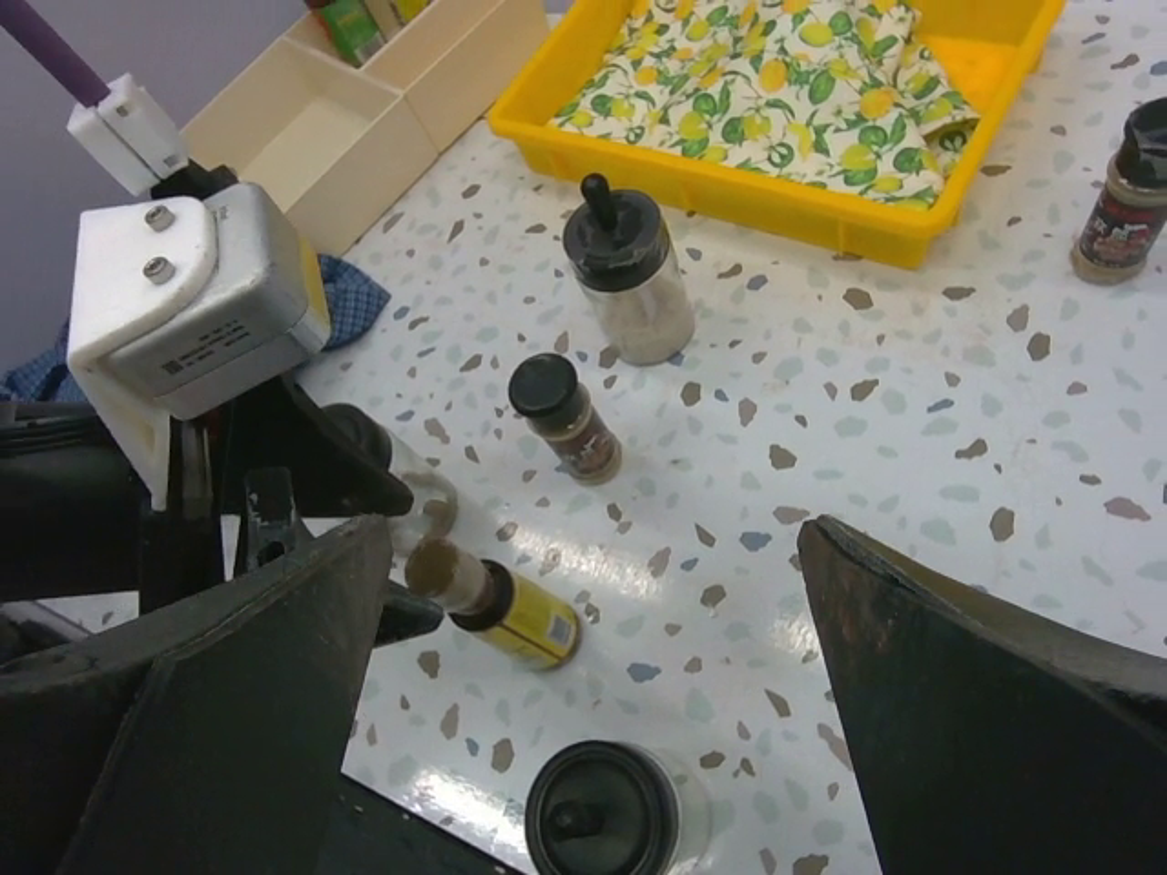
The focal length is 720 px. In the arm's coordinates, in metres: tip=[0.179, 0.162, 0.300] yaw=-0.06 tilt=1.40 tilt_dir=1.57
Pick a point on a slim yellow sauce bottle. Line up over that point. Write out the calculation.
Slim yellow sauce bottle: at (493, 602)
Where the gripper would land: (756, 729)
Error right in the picture ≈ -0.106 m
Error up in the picture ≈ 0.046 m
Picture right, in the arm's axes = (cos(yaw), sin(yaw)) = (cos(-0.06), sin(-0.06)) = (0.998, -0.060)
Picture up, in the arm's axes = (-sin(yaw), cos(yaw)) = (0.060, 0.998)
Move = error right × picture right + error up × picture up = -0.106 × (0.998, -0.060) + 0.046 × (0.060, 0.998) = (-0.103, 0.052) m
Goal = tip + move = (0.179, 0.162) + (-0.103, 0.052) = (0.076, 0.214) m
Distance to move = √((-0.103)² + 0.052²) = 0.115 m
Lined up before the move (within 0.02 m)? 0.115 ≥ 0.02, so no
